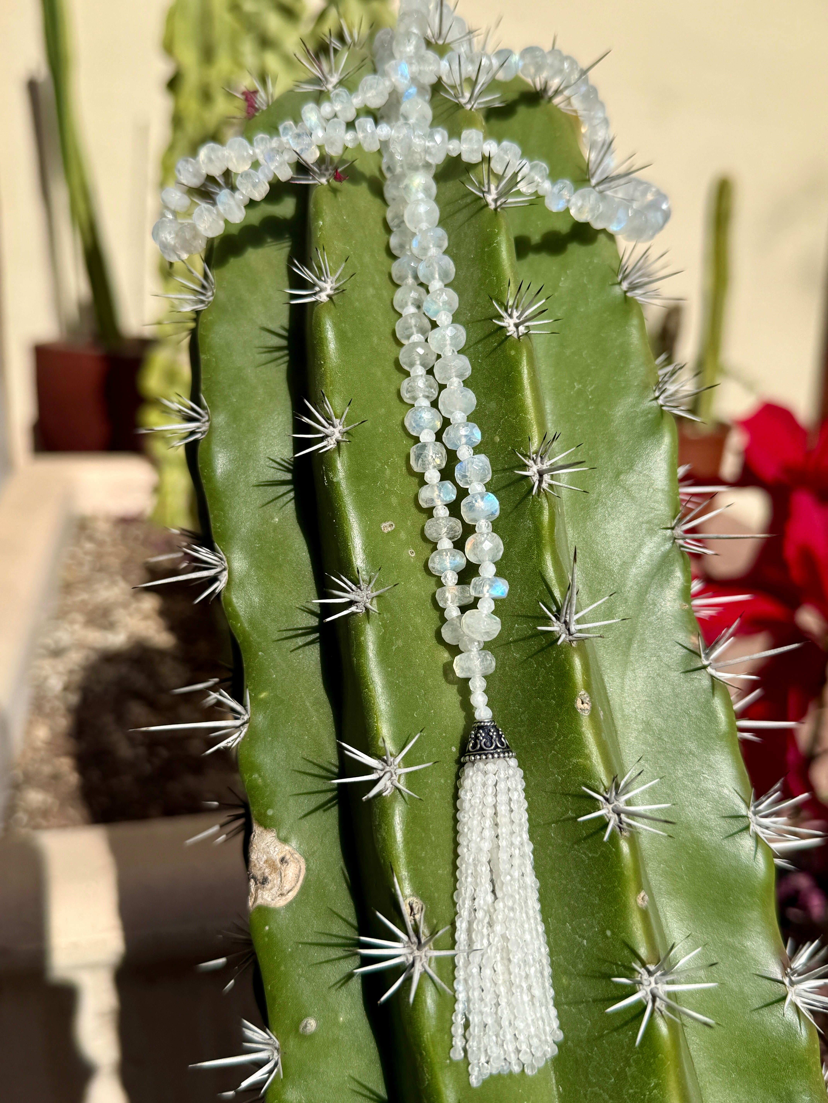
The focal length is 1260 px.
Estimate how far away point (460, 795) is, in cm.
29.4
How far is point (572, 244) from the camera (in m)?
0.331
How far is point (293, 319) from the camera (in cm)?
32.5
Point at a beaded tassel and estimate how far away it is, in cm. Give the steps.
Pixel: (497, 919)
Edge pixels: (487, 720), (507, 1071)
Size in pixels = sqrt((507 - 487)**2 + (1071 - 720)**2) = 352 px
Physical size ~ 8.1 cm
Depth = focal length * physical size / size in pixels = 1260 * 8.1 / 352 = 29.0 cm
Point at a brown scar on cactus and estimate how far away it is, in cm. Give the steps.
Pixel: (273, 869)
Edge pixels: (267, 827), (276, 907)
Size in pixels = sqrt((276 - 267)**2 + (907 - 827)**2) = 81 px
Physical size ~ 1.9 cm
Depth = focal length * physical size / size in pixels = 1260 * 1.9 / 81 = 29.6 cm
